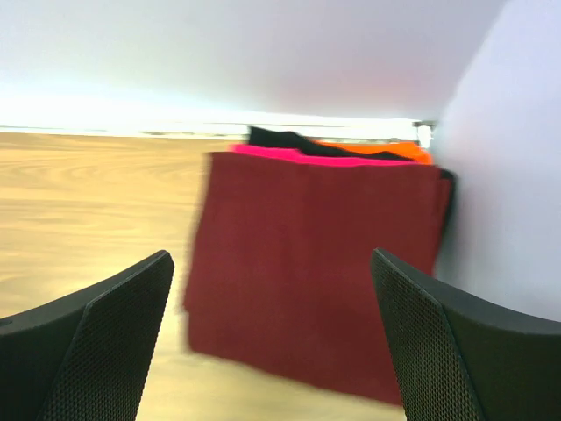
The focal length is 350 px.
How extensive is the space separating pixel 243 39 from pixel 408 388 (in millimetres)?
365

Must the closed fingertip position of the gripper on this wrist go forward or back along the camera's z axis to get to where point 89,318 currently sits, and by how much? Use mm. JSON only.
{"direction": "back", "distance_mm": 62}

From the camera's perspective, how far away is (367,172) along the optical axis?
0.358m

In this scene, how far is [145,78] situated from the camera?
17.58 inches

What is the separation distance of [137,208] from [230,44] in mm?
249

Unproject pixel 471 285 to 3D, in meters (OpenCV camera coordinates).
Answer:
(0.193, 0.074, 0.350)

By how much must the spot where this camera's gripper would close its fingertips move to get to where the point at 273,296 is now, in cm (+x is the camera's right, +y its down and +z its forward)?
(-0.3, 6.2, 19.0)

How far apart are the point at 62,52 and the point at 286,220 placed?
13.49 inches

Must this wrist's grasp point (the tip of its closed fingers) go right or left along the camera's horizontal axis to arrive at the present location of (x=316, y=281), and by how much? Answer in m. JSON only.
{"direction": "right", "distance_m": 0.038}

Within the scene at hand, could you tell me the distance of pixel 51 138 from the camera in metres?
0.525

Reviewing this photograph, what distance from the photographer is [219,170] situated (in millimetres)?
377

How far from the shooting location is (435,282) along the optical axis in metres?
0.104

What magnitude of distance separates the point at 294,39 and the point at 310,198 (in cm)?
16.9

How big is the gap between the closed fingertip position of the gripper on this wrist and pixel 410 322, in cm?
6.4

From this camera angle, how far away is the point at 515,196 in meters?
0.283

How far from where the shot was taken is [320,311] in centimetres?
33.1

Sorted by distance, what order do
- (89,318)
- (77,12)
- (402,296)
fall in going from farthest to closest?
1. (77,12)
2. (402,296)
3. (89,318)

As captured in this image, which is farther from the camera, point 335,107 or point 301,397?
point 335,107

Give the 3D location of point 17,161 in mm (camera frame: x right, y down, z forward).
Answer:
(-401, -78, 519)

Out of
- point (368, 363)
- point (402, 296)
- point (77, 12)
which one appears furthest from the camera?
point (77, 12)

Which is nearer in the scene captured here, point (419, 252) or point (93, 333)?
point (93, 333)

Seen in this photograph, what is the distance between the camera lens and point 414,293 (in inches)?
4.03

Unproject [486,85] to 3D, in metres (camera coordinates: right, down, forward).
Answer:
(0.200, -0.125, 0.337)

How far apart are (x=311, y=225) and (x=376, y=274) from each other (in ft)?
0.702

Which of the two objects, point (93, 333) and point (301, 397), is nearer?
point (93, 333)

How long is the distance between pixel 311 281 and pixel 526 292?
0.177 m

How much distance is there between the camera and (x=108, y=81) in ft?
1.511
